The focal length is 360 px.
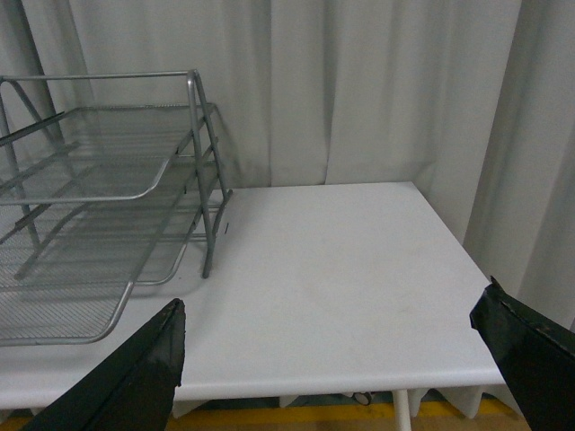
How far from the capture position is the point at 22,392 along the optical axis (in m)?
0.37

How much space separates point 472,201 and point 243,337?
565 mm

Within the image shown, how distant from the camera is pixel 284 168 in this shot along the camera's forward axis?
749 mm

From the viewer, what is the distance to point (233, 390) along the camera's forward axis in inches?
14.45

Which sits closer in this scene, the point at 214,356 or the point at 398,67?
the point at 214,356

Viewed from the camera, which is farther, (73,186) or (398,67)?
(398,67)

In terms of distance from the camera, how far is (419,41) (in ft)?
2.03

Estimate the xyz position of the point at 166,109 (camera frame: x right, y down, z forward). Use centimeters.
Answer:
(-21.7, -19.7, 63.7)

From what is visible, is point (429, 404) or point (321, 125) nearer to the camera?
point (321, 125)

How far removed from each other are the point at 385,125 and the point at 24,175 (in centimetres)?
62.7

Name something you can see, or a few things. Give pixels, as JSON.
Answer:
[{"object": "rack", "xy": [100, 206]}]

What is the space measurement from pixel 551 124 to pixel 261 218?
21.32 inches

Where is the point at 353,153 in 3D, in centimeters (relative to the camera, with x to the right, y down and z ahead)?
(13.5, -13.6, 73.7)

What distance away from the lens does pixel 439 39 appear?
0.63 meters

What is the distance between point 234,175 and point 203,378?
46.7 centimetres

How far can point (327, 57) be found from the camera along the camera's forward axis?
2.107 feet

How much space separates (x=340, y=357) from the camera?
0.40m

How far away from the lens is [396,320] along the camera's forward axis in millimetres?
445
